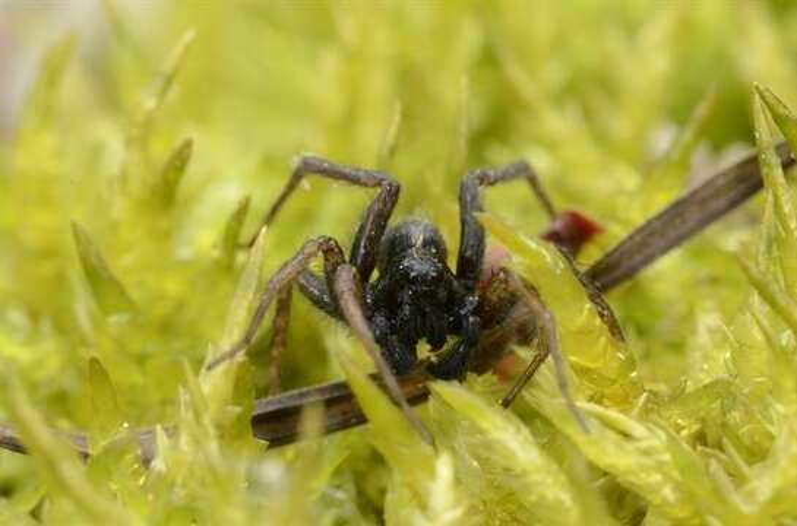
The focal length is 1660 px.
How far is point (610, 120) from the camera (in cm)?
7.5
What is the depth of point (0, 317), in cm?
6.4
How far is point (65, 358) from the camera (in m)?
0.061
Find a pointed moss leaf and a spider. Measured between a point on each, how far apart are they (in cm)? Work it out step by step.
Pointed moss leaf: pixel (231, 333), depth ~ 5.2 cm
Spider: pixel (417, 284), depth ~ 5.4 cm
Offset across the image ~ 0.6 cm
Depth offset = 5.4 - 5.2 = 0.2 cm
Distance = sqrt(offset across the image**2 + depth offset**2) = sqrt(0.6**2 + 0.2**2) = 0.6 cm
